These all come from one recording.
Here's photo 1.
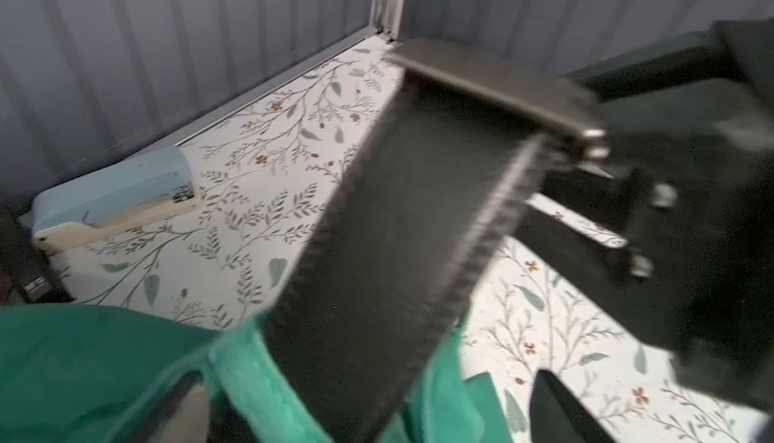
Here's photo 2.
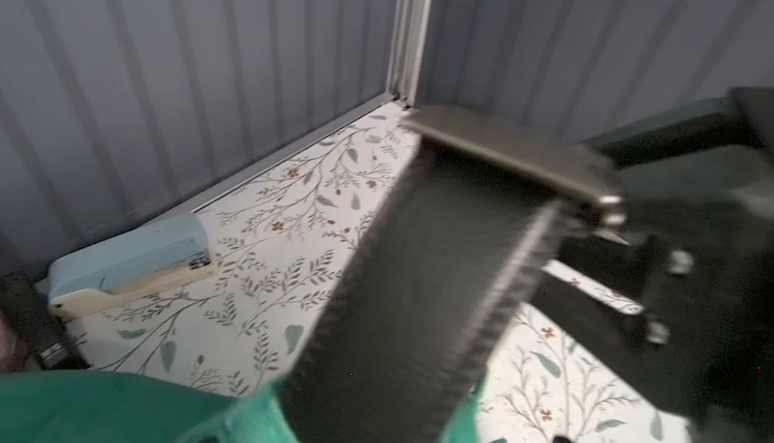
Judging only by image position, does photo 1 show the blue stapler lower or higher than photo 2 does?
higher

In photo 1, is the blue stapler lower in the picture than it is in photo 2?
no

